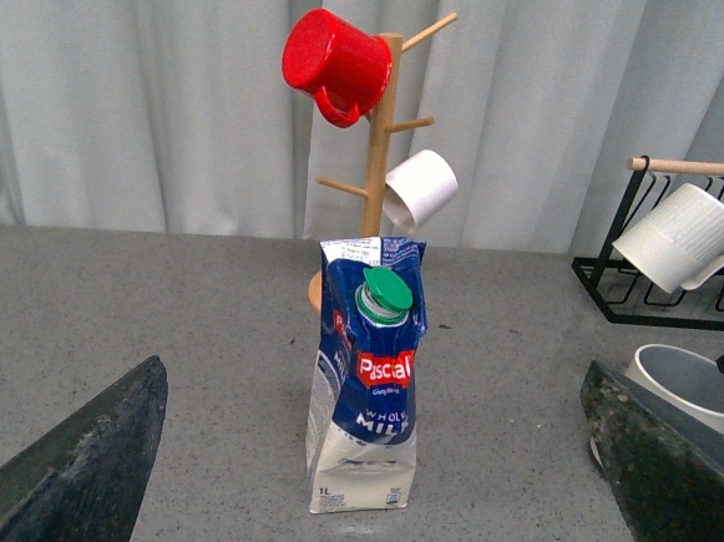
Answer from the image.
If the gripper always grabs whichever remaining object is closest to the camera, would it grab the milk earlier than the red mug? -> Yes.
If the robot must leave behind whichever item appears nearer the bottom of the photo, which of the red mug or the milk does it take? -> The red mug.
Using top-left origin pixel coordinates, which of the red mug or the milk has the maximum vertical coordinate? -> The milk.
